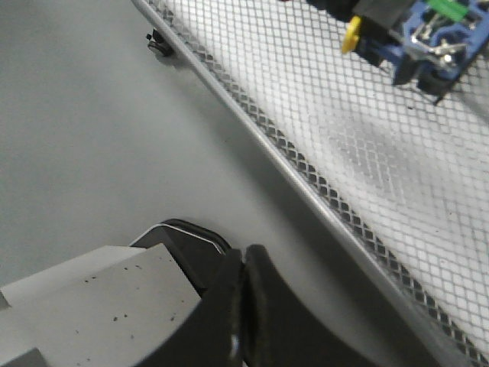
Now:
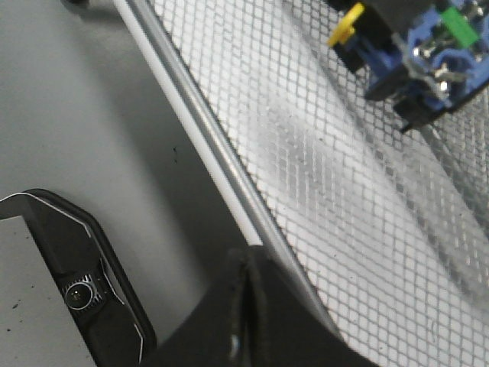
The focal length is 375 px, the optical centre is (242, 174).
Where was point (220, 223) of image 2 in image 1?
hidden
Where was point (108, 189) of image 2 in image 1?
[226, 209]
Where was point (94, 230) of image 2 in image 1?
[222, 246]
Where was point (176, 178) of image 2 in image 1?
[285, 187]
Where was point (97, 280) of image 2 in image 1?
hidden
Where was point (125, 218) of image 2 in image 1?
[246, 232]
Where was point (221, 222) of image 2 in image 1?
hidden
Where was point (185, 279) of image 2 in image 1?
[313, 282]
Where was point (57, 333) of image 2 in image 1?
hidden
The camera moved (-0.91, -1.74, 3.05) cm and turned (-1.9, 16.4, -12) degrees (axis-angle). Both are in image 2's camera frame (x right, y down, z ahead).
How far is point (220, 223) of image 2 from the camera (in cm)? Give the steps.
In image 1: hidden, so can't triangulate
Depth ≈ 96.1 cm
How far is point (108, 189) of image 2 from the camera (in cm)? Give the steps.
In image 1: (226, 209)
Lens distortion: small
With the camera's turn undone = (226, 209) rotated by (1.9, -16.4, 12) degrees = (109, 182)
Disparity in y = 182 - 189 = -7 px, too small to triangulate
Depth ≈ 94.7 cm
